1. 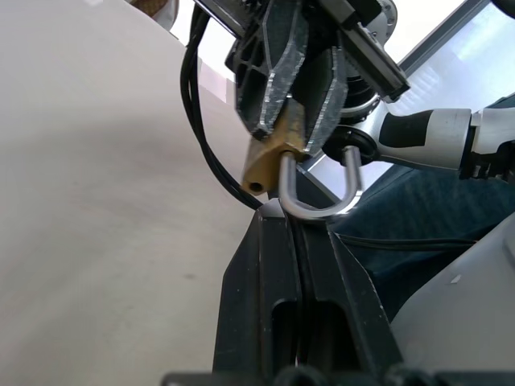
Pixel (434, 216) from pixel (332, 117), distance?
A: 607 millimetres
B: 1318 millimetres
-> A
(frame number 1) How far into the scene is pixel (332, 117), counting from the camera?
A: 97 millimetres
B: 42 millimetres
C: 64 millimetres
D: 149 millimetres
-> A
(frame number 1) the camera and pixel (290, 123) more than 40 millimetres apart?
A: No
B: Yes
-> B
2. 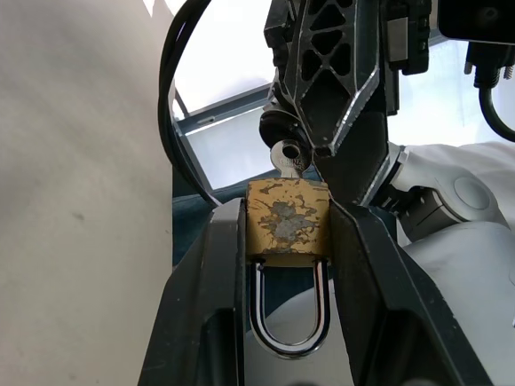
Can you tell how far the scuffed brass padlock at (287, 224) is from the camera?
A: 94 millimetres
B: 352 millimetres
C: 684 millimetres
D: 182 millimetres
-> A
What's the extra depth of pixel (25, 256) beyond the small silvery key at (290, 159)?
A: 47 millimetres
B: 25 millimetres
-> A
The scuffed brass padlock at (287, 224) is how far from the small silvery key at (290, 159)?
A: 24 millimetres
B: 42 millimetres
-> A
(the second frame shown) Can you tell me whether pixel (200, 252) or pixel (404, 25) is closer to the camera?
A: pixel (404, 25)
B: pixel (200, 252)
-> B
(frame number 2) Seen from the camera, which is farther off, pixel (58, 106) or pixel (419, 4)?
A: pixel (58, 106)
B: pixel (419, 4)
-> A
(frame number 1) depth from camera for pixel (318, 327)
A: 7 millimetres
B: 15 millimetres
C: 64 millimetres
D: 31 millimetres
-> C
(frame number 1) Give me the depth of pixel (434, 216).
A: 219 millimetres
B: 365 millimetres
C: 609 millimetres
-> C
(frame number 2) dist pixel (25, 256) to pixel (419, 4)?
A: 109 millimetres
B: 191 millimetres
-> B
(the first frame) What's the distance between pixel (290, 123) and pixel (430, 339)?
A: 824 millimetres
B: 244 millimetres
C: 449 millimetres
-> B
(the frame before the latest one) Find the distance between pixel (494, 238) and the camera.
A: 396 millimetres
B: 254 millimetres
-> B
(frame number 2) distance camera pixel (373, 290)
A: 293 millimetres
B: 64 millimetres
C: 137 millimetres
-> B
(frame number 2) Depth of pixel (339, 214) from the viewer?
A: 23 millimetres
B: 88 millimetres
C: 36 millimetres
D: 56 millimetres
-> B
